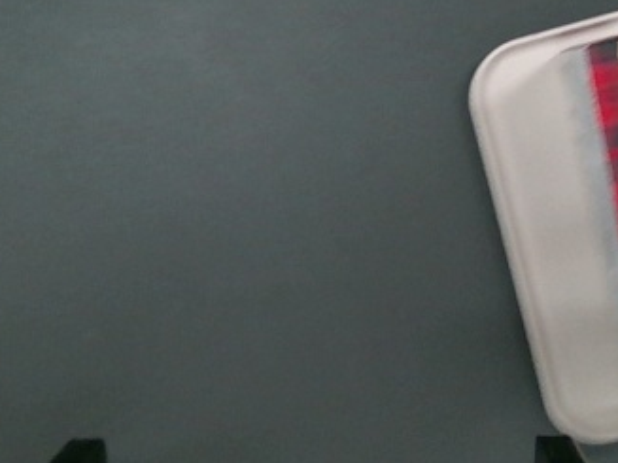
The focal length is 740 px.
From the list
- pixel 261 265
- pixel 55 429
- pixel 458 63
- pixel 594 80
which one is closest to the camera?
pixel 594 80

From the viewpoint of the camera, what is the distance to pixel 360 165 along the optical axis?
1.518 ft

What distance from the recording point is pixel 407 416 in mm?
488

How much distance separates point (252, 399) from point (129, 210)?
0.151m

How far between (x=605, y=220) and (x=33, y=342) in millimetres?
390

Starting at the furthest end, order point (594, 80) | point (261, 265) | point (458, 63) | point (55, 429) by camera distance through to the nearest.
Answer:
point (55, 429) > point (261, 265) > point (458, 63) > point (594, 80)

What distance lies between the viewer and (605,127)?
14.84 inches

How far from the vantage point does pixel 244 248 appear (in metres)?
0.485

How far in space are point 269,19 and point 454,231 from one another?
17.6 cm

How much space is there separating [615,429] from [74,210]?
38.1 cm

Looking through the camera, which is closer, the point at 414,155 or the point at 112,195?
the point at 414,155

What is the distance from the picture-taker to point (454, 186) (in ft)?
1.493

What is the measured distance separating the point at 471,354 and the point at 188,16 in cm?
28.2

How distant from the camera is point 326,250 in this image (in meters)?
0.476

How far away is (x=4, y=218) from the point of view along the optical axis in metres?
0.510

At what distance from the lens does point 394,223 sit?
0.466 metres

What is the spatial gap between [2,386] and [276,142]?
261 millimetres

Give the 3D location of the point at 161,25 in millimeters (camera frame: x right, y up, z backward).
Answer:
(-92, 131, -468)

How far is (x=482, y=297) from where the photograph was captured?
464mm

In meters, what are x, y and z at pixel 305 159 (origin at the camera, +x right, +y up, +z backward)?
(-0.002, 0.046, -0.468)

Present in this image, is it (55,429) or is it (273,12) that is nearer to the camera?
(273,12)

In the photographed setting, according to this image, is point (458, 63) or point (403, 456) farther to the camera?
point (403, 456)

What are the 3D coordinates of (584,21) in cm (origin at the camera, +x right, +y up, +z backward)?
(16.4, 12.5, -41.9)
